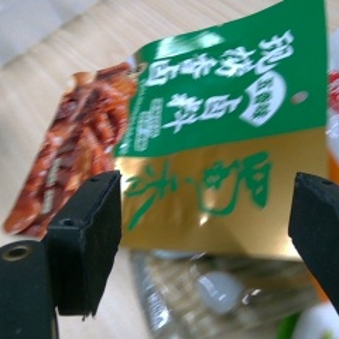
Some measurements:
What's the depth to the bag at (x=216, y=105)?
18.2 centimeters.
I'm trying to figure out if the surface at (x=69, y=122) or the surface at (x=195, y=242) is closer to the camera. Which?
The surface at (x=195, y=242).
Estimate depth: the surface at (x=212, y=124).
17.8 centimeters.
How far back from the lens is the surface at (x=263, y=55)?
17.7 centimeters.
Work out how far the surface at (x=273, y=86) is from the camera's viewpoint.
16.6 centimeters.
